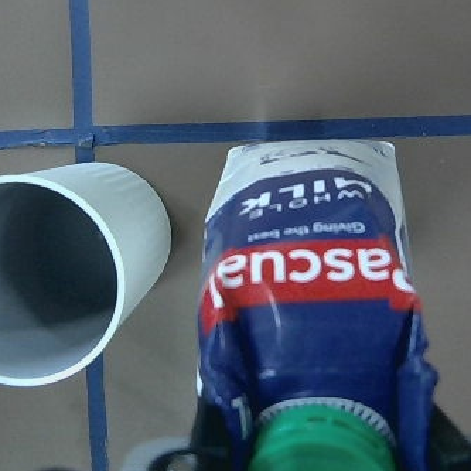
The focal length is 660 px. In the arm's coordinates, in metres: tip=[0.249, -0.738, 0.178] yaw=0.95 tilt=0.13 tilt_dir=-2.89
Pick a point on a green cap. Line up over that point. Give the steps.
Green cap: at (323, 458)
Where the gripper would land: (310, 405)
Error right in the image ≈ 0.004 m
Error up in the image ≈ 0.007 m (as if seen from straight overhead; perspective puts the point's pixel below the landing spot)
Image right, in the arm's axes = (cos(yaw), sin(yaw)) = (cos(0.95), sin(0.95)) = (0.582, 0.813)
Image up, in the arm's axes = (-sin(yaw), cos(yaw)) = (-0.813, 0.582)
Move = error right × image right + error up × image up = 0.004 × (0.582, 0.813) + 0.007 × (-0.813, 0.582) = (-0.003, 0.007) m
New position = tip + move = (0.249, -0.738) + (-0.003, 0.007) = (0.246, -0.731) m
Length of the move = √((-0.003)² + 0.007²) = 0.008 m
Already lined up (within 0.02 m)? 0.008 < 0.02, so yes
